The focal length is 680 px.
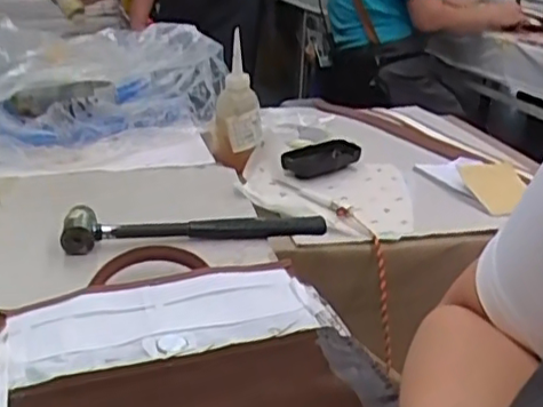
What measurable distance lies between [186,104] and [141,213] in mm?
219

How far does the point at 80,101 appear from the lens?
35.74 inches

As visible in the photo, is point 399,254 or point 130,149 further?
point 130,149

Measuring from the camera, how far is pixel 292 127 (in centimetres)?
98.1

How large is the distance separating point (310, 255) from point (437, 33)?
1.480 m

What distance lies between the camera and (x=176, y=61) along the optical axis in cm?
93.6

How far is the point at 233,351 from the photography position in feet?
1.528

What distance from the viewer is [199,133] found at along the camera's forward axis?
0.919m

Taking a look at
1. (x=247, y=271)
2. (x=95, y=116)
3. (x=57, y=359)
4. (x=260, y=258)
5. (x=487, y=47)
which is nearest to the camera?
(x=57, y=359)

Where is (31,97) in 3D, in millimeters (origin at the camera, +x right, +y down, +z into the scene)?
(-317, -140, 894)

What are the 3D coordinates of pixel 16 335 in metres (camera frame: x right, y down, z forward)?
(-0.181, 0.094, 0.481)

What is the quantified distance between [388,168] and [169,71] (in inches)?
12.99

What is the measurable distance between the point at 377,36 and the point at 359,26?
82mm

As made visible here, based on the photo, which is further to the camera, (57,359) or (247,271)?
(247,271)

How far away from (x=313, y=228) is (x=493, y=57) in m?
1.526

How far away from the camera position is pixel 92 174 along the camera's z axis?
0.795 metres

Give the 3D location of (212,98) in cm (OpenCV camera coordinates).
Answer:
(-8.8, -15.5, 100.8)

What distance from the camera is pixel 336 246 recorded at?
69.5 cm

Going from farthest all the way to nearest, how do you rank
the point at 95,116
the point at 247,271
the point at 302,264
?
the point at 95,116 → the point at 302,264 → the point at 247,271

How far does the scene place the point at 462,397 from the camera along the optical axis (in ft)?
0.981

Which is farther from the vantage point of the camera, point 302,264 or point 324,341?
point 302,264

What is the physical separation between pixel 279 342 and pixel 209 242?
0.171m

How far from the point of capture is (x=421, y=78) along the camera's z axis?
2.011m
